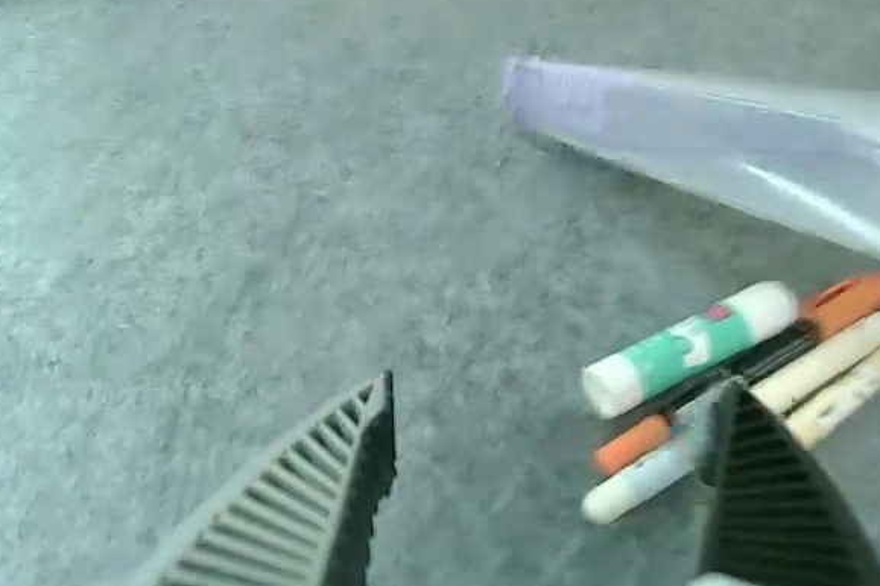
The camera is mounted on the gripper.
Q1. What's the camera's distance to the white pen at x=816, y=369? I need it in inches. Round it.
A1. 10

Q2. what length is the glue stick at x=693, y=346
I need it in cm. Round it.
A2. 9

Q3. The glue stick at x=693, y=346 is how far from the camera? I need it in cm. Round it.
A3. 24

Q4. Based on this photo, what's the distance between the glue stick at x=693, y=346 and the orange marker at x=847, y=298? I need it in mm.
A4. 70

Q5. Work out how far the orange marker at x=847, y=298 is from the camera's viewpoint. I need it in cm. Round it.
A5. 26

